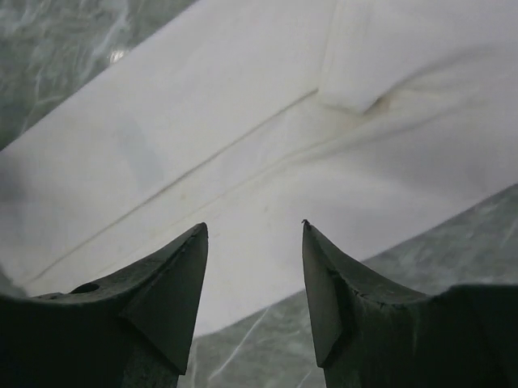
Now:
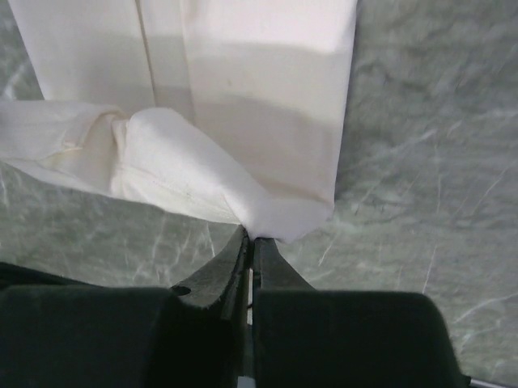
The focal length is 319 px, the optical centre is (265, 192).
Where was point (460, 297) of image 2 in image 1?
out of view
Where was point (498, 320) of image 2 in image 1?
out of view
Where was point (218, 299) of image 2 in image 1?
on the gripper
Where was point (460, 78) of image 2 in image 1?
[413, 261]
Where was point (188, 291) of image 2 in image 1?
on the gripper
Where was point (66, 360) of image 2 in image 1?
on the gripper
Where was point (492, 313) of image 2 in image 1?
out of view
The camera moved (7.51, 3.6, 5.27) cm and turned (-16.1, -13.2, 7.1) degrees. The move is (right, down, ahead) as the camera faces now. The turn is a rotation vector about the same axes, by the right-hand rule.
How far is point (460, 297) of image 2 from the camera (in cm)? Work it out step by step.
Same point in image 1: out of view, so can't triangulate
Estimated depth ≈ 28.2 cm
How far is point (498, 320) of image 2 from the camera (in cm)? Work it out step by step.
Same point in image 1: out of view, so can't triangulate
Estimated depth ≈ 28.5 cm
